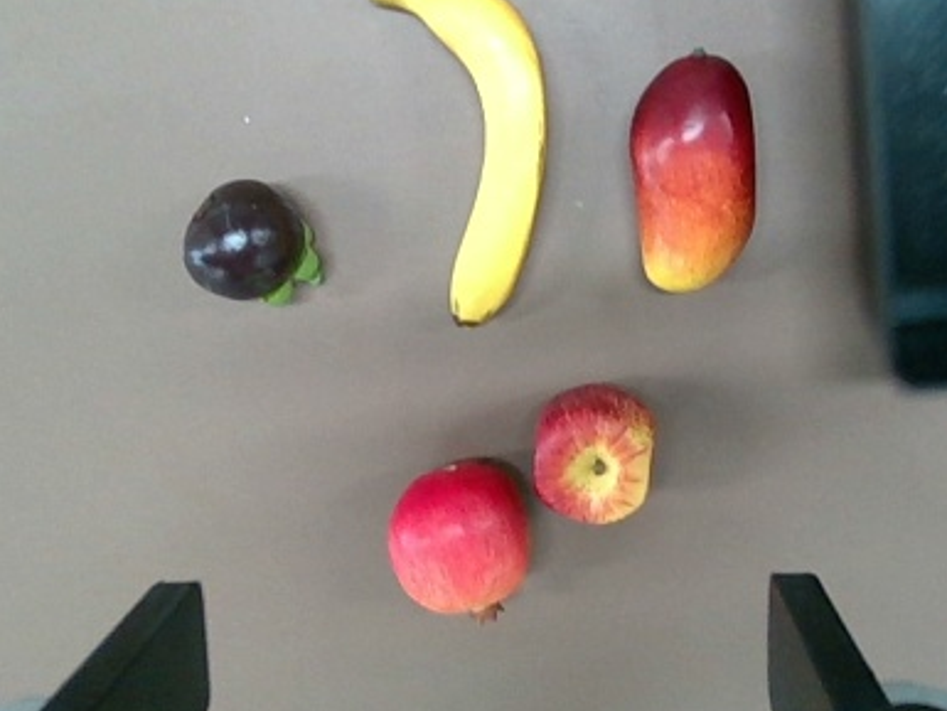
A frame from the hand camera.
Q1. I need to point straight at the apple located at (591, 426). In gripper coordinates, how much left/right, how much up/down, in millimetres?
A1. right: 29 millimetres / down: 61 millimetres

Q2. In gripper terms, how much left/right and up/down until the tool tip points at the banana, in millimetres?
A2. left: 37 millimetres / up: 150 millimetres

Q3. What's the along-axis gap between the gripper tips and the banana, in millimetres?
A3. about 327 millimetres

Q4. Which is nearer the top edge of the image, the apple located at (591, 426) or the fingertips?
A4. the apple located at (591, 426)

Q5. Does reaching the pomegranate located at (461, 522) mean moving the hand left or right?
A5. left

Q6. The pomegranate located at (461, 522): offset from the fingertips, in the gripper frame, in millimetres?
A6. left: 38 millimetres / down: 111 millimetres / forward: 316 millimetres

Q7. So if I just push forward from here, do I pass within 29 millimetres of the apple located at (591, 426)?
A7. no

